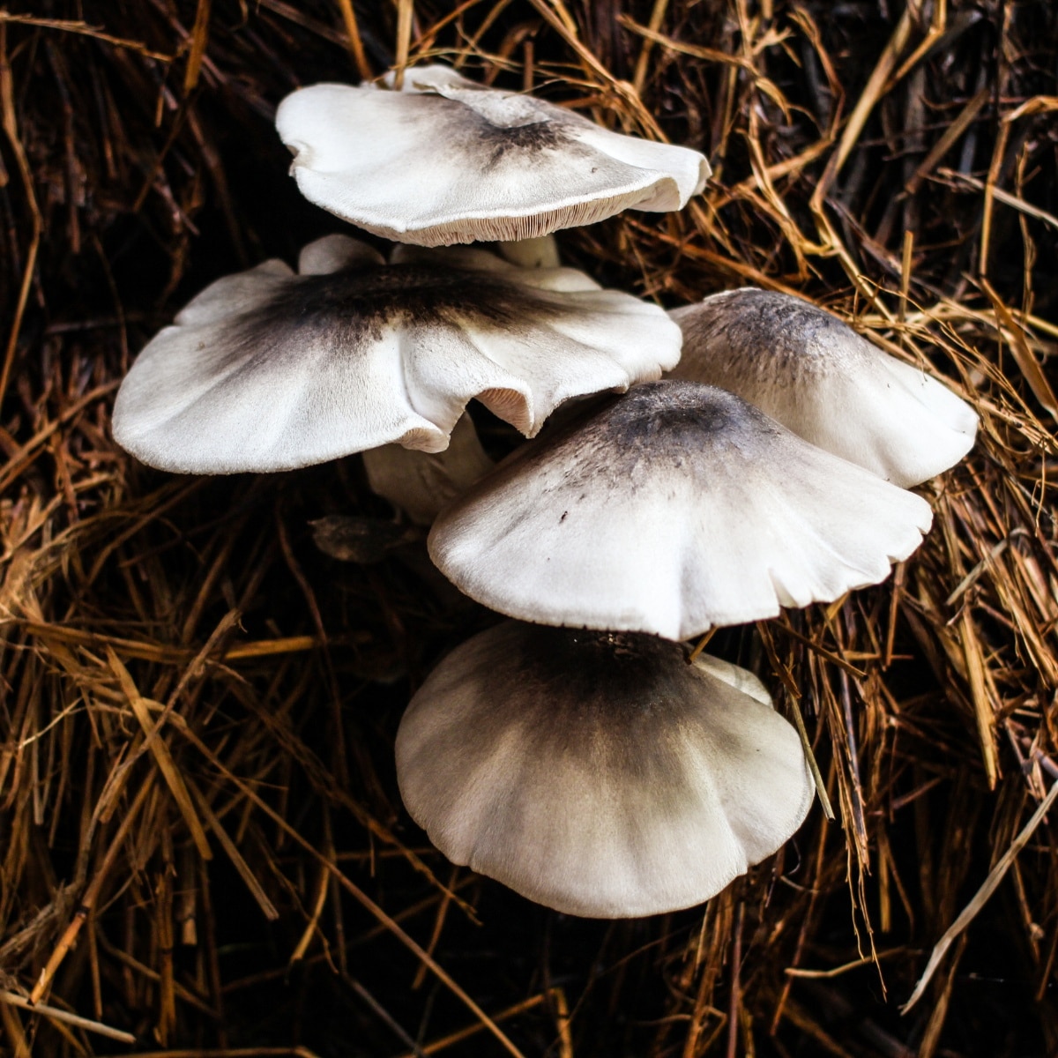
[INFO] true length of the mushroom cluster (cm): 14.3
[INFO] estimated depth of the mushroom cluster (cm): 17.3
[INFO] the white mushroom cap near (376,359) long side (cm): 9.1
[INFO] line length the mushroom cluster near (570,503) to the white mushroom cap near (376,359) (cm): 4.0
